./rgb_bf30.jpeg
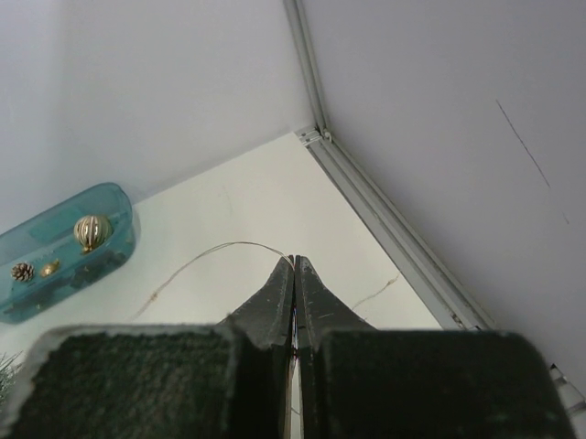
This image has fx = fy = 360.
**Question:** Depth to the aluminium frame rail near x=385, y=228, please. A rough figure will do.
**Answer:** About 68 centimeters

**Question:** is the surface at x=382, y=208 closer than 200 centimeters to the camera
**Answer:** Yes

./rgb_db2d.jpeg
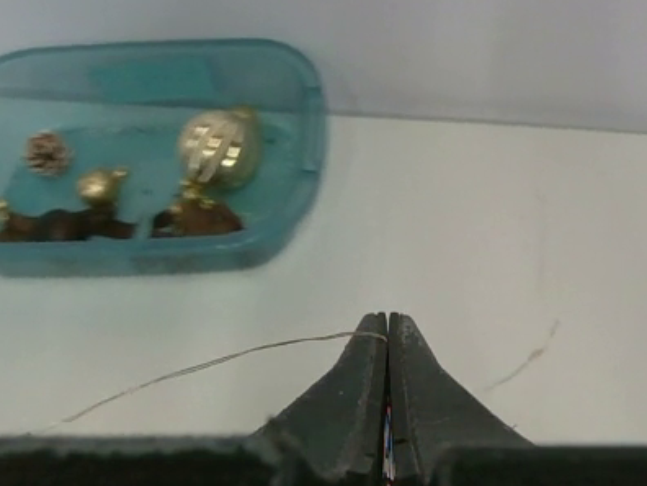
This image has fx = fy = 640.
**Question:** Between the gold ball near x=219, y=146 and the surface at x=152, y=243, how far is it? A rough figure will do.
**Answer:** About 13 centimeters

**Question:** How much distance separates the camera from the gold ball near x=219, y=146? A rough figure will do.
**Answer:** About 60 centimeters

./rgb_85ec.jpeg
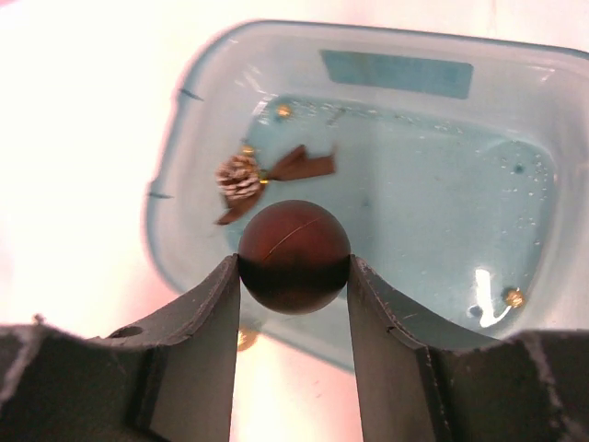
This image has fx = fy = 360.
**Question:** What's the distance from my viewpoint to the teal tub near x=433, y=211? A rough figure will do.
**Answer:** About 33 centimeters

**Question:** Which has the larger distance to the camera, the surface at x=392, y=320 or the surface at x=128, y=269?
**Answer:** The surface at x=128, y=269

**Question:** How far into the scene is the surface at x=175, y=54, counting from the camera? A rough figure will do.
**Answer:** About 45 centimeters

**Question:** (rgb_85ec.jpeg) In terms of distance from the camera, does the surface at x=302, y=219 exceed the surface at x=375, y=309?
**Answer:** Yes

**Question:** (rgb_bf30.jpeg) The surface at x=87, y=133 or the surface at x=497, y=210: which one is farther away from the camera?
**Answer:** The surface at x=87, y=133

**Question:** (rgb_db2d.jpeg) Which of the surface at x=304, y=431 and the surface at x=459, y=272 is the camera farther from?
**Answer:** The surface at x=459, y=272

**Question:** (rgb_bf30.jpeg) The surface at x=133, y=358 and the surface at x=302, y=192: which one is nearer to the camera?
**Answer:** The surface at x=133, y=358

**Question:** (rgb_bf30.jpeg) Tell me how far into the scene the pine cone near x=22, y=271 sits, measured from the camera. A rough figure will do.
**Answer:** About 80 centimeters

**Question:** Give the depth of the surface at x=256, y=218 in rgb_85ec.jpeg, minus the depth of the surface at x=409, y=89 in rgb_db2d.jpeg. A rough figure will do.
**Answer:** -52 centimeters

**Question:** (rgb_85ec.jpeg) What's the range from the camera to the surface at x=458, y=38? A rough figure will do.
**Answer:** About 27 centimeters

